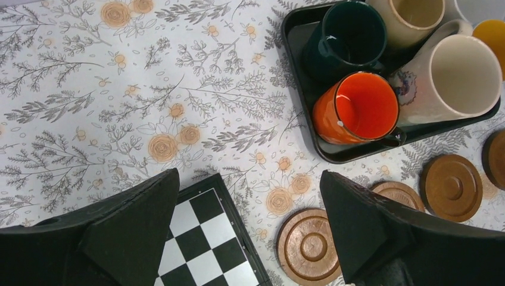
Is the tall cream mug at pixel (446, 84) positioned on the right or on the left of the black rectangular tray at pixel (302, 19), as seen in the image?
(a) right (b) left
(a)
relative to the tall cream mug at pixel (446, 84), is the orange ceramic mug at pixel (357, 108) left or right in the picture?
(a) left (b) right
(a)
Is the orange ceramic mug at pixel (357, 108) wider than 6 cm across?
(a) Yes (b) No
(a)
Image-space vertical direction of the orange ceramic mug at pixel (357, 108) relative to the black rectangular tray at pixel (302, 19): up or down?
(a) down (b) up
(a)
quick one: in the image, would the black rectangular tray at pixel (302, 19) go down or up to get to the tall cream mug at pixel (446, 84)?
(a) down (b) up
(a)
